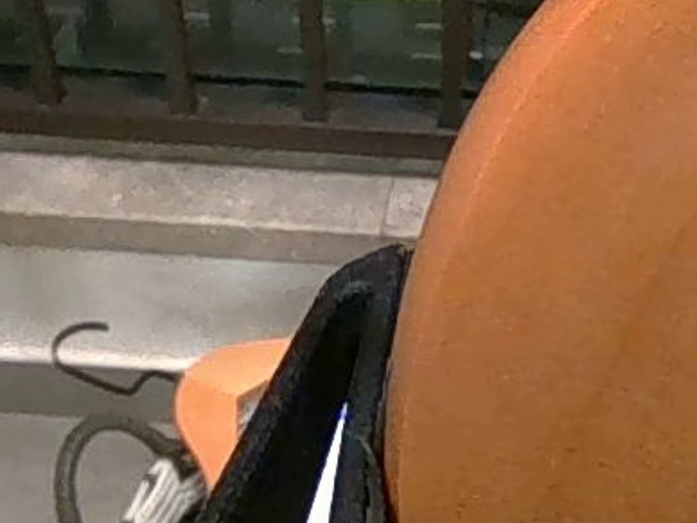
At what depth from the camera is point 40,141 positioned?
1.172m

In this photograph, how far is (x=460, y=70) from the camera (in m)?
1.073

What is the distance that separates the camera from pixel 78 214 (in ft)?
3.638

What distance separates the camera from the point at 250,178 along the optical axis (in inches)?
44.50

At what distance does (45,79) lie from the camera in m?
1.144

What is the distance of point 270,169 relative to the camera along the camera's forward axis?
44.77 inches

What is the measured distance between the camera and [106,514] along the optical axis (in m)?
1.166

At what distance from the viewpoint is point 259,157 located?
1.136 meters
